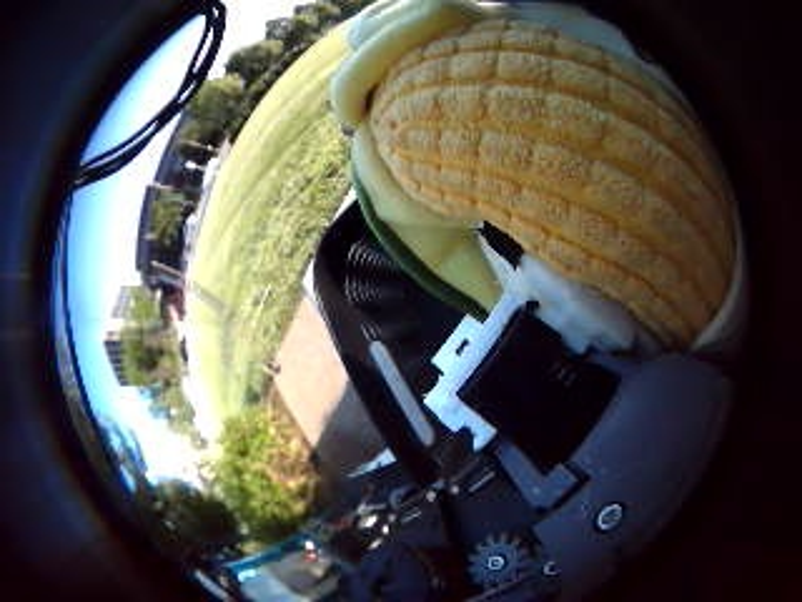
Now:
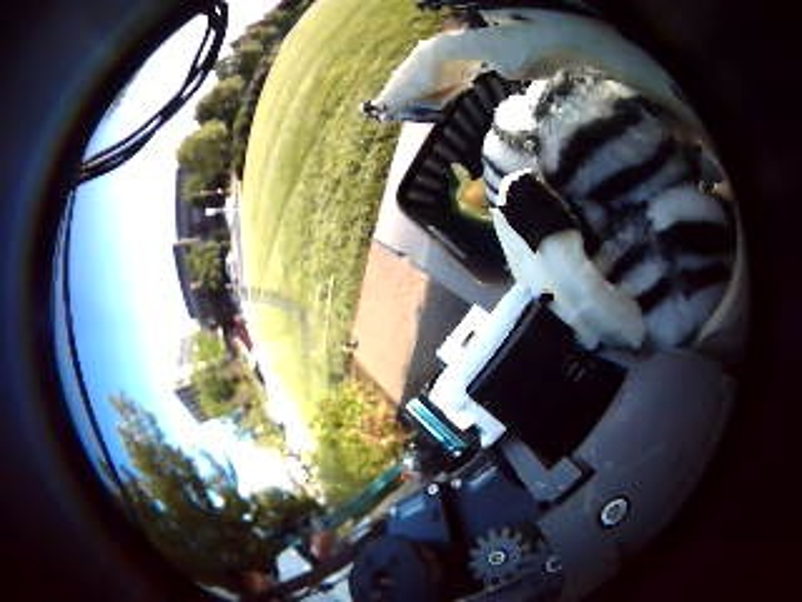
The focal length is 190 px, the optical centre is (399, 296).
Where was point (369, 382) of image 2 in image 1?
[286, 414]
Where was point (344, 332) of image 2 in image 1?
[267, 352]
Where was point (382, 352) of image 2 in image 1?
[303, 389]
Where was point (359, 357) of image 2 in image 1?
[279, 384]
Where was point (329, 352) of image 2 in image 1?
[250, 365]
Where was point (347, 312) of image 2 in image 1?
[275, 331]
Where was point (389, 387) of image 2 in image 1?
[306, 428]
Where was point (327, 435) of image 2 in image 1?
[230, 461]
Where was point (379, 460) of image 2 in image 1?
[284, 502]
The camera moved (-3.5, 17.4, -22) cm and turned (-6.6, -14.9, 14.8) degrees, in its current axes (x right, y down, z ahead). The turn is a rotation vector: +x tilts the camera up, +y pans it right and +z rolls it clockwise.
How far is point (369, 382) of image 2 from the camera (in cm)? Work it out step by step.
In image 1: (286, 414)
Lens distortion: too large to triangulate
Estimated depth ~ 203.1 cm
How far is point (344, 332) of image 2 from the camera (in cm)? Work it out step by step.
In image 1: (267, 352)
Lens distortion: too large to triangulate
Estimated depth ~ 211.1 cm
